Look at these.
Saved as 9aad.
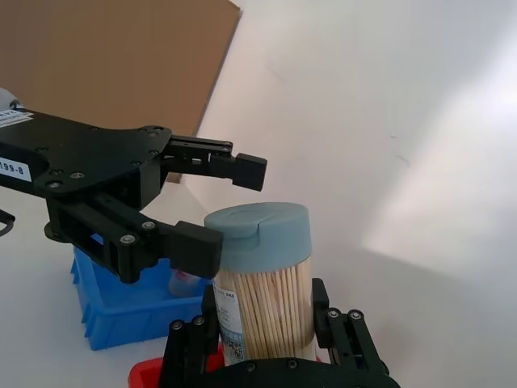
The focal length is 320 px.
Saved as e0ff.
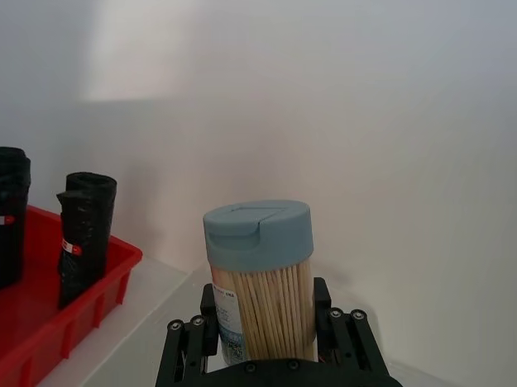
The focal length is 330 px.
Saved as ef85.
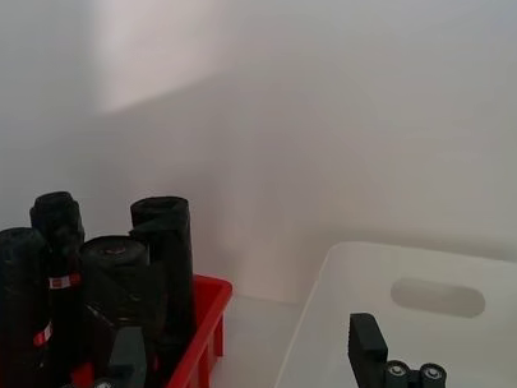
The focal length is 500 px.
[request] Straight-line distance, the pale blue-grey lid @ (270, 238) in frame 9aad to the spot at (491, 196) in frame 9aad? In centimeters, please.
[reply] 37.5 cm
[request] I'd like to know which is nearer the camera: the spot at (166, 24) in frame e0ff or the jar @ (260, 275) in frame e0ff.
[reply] The jar @ (260, 275) in frame e0ff
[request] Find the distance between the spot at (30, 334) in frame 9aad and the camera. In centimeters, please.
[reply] 37.1 cm
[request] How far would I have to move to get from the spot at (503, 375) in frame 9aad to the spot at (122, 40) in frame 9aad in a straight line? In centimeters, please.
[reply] 88.5 cm
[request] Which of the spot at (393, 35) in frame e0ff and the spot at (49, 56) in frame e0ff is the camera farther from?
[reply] The spot at (49, 56) in frame e0ff
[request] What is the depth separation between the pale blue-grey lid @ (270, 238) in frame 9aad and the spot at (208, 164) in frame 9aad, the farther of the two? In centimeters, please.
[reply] 6.7 cm
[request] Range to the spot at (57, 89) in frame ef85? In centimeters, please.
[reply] 56.2 cm
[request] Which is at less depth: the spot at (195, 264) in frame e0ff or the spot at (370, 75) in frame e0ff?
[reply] The spot at (370, 75) in frame e0ff
